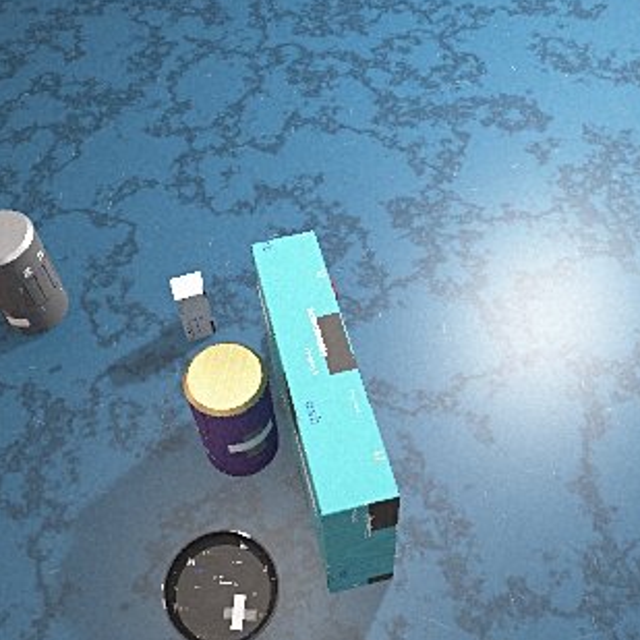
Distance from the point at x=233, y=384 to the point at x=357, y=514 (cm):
15.2
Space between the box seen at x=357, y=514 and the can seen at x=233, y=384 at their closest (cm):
1.0
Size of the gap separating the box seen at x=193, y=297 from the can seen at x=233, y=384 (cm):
8.7
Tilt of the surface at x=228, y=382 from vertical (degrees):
90
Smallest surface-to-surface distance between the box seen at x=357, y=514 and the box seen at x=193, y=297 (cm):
5.9
